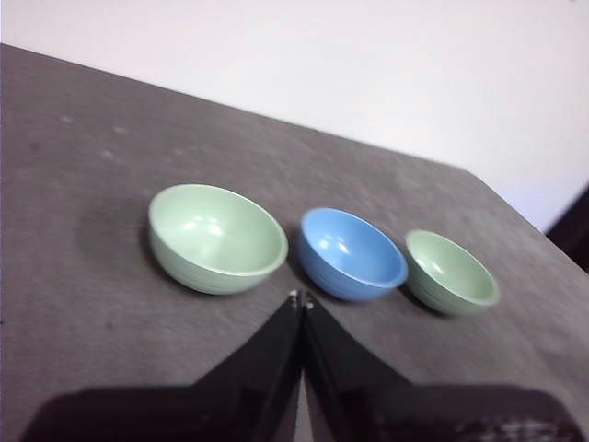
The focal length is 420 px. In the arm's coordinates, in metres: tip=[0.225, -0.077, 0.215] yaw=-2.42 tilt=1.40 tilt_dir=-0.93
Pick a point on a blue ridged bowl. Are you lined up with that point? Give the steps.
Blue ridged bowl: pixel (352, 253)
Going straight down, the gripper lands: below the image
Error right in the image ≈ 0.152 m
Error up in the image ≈ 0.343 m
Image right, in the arm's axes = (cos(yaw), sin(yaw)) = (cos(-2.42), sin(-2.42)) = (-0.751, -0.661)
Image up, in the arm's axes = (-sin(yaw), cos(yaw)) = (0.661, -0.751)
Move = error right · image right + error up · image up = 0.152 · (-0.751, -0.661) + 0.343 · (0.661, -0.751) = (0.113, -0.358) m
New position = tip + move = (0.225, -0.077) + (0.113, -0.358) = (0.338, -0.435) m
Distance to move = √(0.113² + (-0.358)²) = 0.375 m
Lined up (within 0.02 m)? 0.375 ≥ 0.02, so no
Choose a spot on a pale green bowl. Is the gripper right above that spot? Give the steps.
Pale green bowl: pixel (216, 236)
Going straight down, the gripper lands: below the image
Error right in the image ≈ -0.021 m
Error up in the image ≈ 0.285 m
Image right, in the arm's axes = (cos(yaw), sin(yaw)) = (cos(-2.42), sin(-2.42)) = (-0.751, -0.661)
Image up, in the arm's axes = (-sin(yaw), cos(yaw)) = (0.661, -0.751)
Move = error right · image right + error up · image up = -0.021 · (-0.751, -0.661) + 0.285 · (0.661, -0.751) = (0.204, -0.200) m
New position = tip + move = (0.225, -0.077) + (0.204, -0.200) = (0.429, -0.277) m
Distance to move = √(0.204² + (-0.200)²) = 0.286 m
Lined up (within 0.02 m)? 0.286 ≥ 0.02, so no
